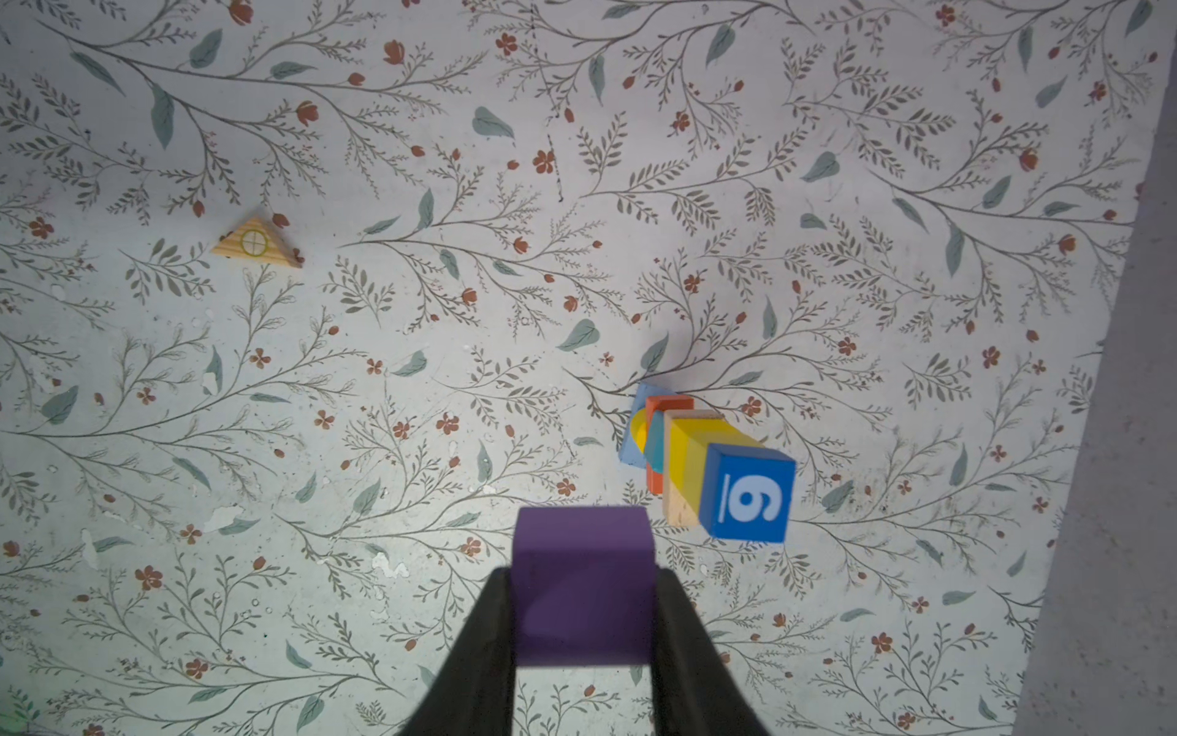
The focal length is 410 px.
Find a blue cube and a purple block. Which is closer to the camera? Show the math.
Blue cube: at (750, 476), depth ≈ 14.9 cm
Purple block: at (582, 565), depth ≈ 8.5 cm
Compare the depths: 8.5 < 14.9
Closer to the camera: purple block
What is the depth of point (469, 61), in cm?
29.9
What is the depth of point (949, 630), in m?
0.37
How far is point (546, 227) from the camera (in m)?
0.31
